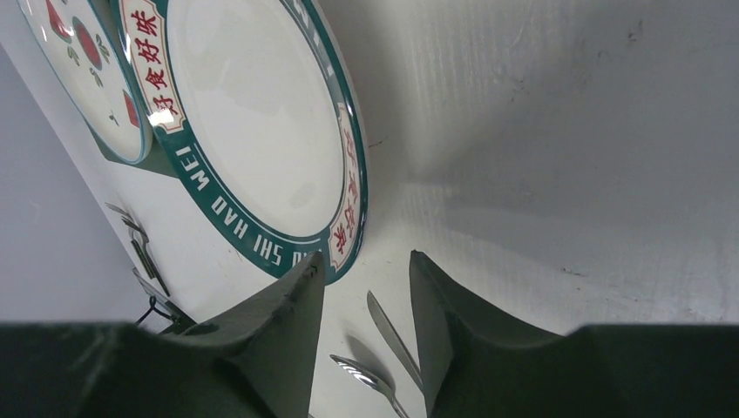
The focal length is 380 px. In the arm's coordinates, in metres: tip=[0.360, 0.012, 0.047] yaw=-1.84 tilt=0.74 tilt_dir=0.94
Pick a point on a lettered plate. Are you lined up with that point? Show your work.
Lettered plate: pixel (240, 70)
Going straight down, the gripper lands at: (414, 219)
Offset right in the picture ≈ -0.115 m
Offset up in the picture ≈ 0.045 m
Picture right, in the arm's axes = (cos(yaw), sin(yaw)) = (cos(-1.84), sin(-1.84)) = (-0.266, -0.964)
Picture up, in the arm's axes = (-sin(yaw), cos(yaw)) = (0.964, -0.266)
Move = offset right × picture right + offset up × picture up = -0.115 × (-0.266, -0.964) + 0.045 × (0.964, -0.266) = (0.074, 0.099) m
Goal = tip + move = (0.360, 0.012) + (0.074, 0.099) = (0.434, 0.111) m
Distance to move = √(0.074² + 0.099²) = 0.124 m
Lined up (within 0.02 m)? 0.124 ≥ 0.02, so no
